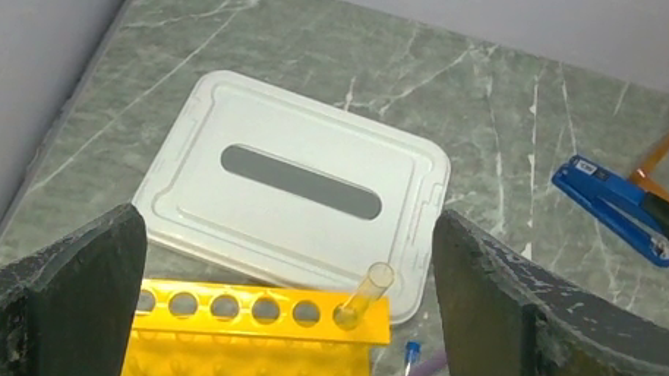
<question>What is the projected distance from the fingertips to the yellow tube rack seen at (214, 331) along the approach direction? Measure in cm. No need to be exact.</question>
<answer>11 cm forward.</answer>
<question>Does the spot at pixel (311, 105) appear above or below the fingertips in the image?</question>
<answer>Above.</answer>
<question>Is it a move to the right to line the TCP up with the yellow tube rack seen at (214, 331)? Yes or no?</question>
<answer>No</answer>
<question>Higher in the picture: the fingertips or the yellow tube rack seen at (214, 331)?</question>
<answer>The fingertips.</answer>
